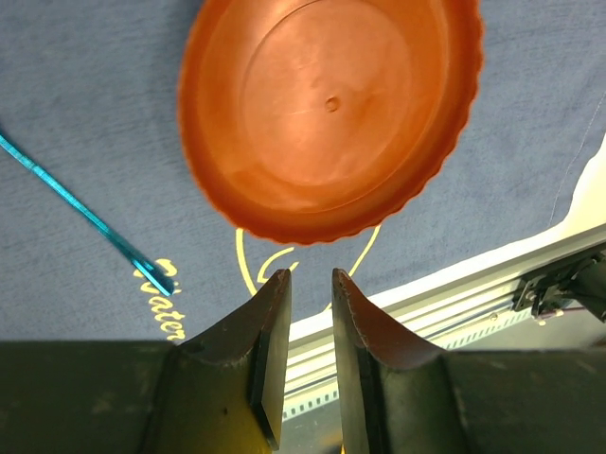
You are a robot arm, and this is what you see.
the blue fork lateral displacement relative to the gripper = left: 10.5 centimeters
the plate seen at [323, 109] lateral displacement relative to the gripper = right: 0.7 centimeters
the plate forward offset from the gripper tips along the approach axis = 10.6 centimeters
TCP to the blue fork along tool axis = 5.1 centimeters
